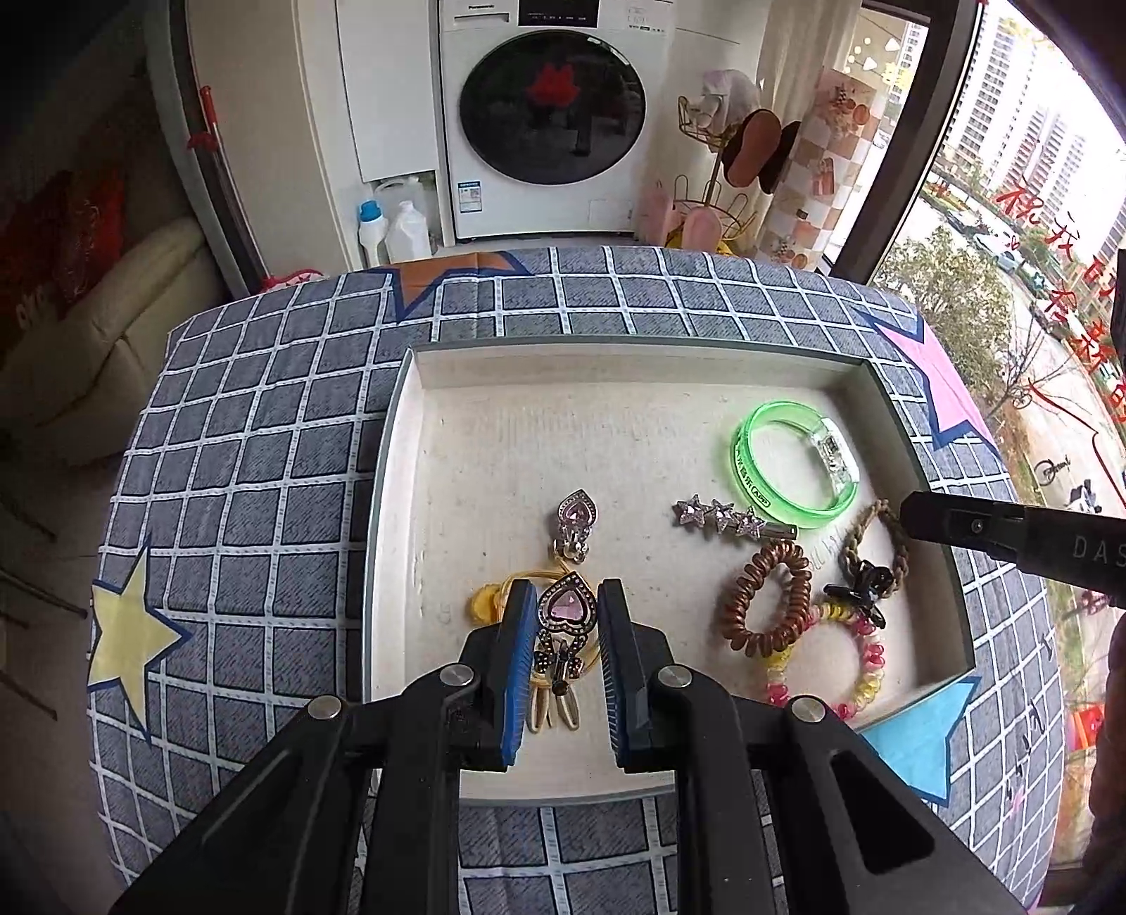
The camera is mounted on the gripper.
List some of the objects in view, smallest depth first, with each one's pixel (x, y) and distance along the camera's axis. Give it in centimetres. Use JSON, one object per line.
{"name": "brown braided bracelet", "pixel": [794, 623], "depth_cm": 16.6}
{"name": "black hair claw clip", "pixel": [870, 582], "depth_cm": 17.3}
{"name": "gold hoop jewelry", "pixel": [486, 606], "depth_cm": 17.7}
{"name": "brown braided bracelet", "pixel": [850, 561], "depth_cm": 19.4}
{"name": "silver star hair clip", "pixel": [725, 518], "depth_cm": 19.9}
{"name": "white shallow tray", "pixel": [481, 445], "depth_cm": 22.1}
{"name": "green plastic bracelet", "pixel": [825, 436], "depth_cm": 22.3}
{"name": "white plastic bottle", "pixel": [374, 226], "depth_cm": 95.7}
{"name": "white plastic bottle", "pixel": [407, 239], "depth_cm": 99.1}

